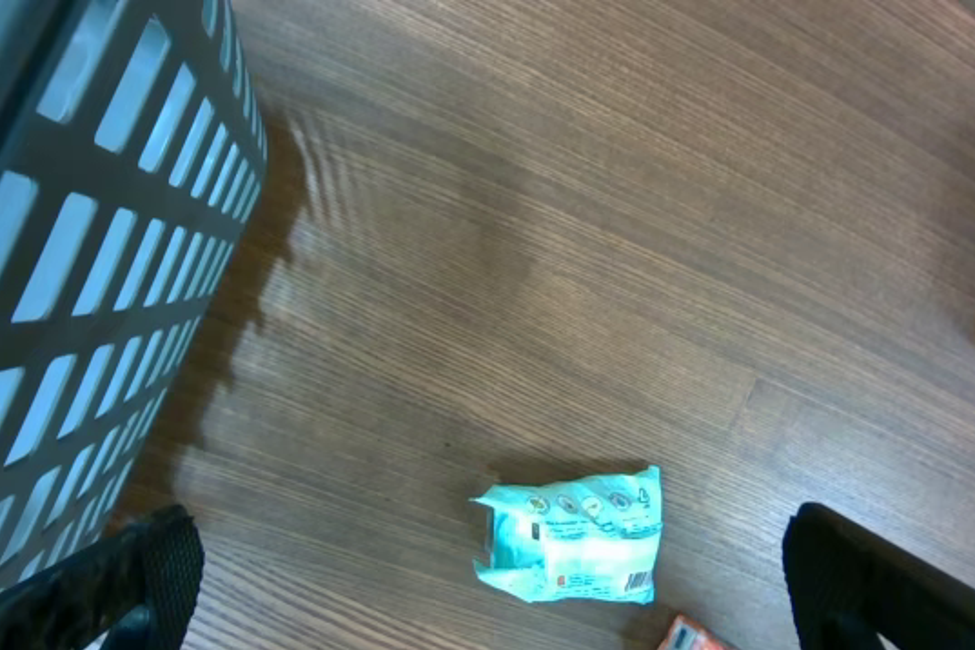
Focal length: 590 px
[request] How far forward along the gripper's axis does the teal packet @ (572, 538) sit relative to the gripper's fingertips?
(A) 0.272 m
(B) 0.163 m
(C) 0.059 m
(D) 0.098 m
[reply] B
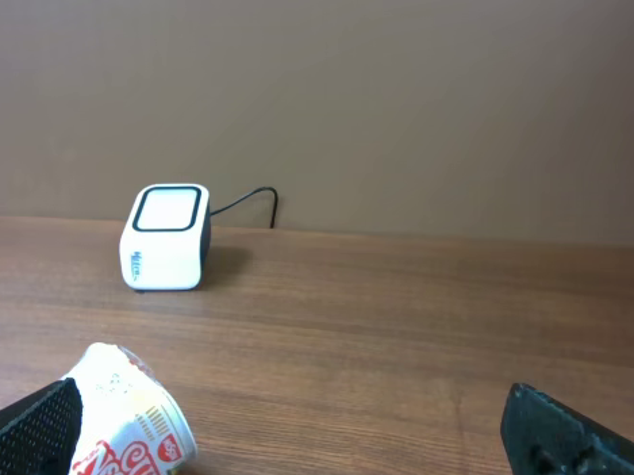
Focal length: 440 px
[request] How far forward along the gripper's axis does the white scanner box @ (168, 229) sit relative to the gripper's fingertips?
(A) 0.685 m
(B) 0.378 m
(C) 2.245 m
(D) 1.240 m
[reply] B
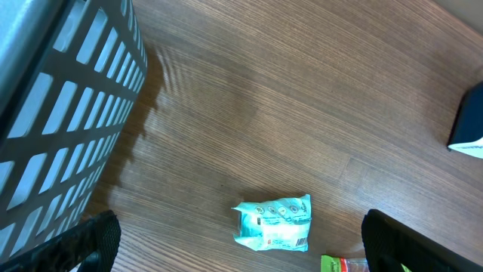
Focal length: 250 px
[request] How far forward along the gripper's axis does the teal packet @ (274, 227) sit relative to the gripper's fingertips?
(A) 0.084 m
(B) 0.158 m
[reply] B
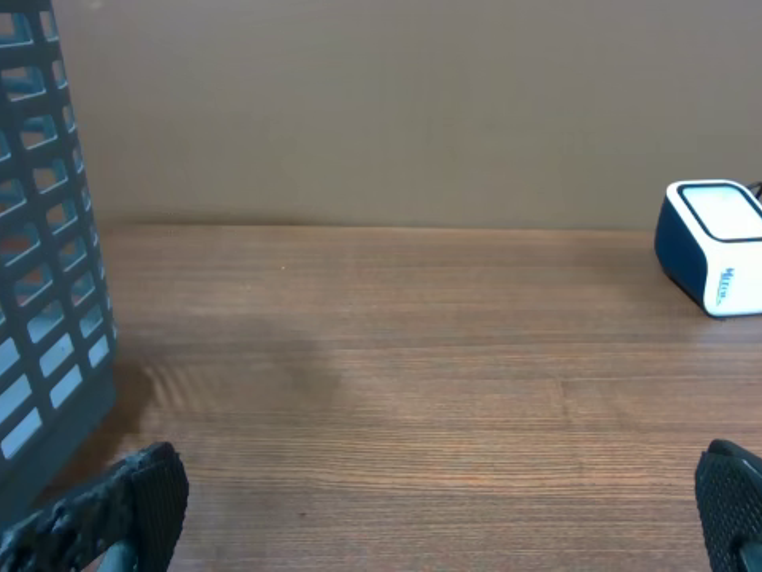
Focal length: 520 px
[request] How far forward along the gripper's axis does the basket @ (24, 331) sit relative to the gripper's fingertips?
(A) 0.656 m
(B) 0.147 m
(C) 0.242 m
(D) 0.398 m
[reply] B
